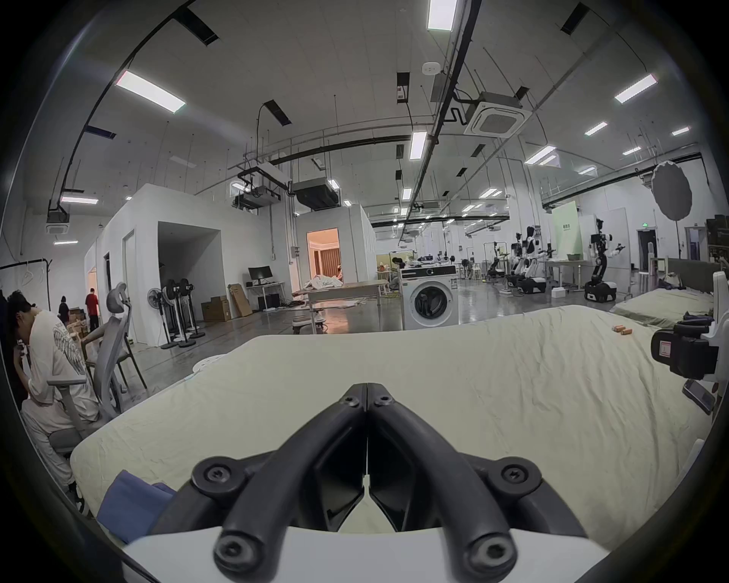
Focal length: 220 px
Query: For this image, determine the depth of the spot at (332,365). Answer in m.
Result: ~0.71 m
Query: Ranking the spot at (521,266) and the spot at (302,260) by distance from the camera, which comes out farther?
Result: The spot at (302,260)
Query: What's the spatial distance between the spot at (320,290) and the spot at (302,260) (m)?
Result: ~5.43 m
